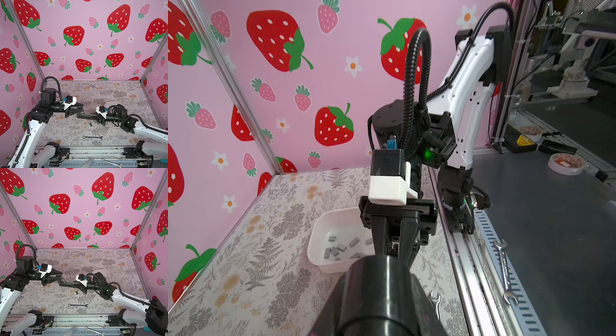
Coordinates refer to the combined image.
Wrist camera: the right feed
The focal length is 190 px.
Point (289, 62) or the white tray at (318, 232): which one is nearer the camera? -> The white tray at (318, 232)
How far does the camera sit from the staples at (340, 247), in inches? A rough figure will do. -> ~21 inches
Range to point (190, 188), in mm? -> ~528 millimeters
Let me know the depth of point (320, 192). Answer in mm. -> ~726 millimeters
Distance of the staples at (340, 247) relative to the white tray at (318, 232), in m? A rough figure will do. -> ~0.08 meters
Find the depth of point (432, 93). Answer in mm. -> ~358 millimeters
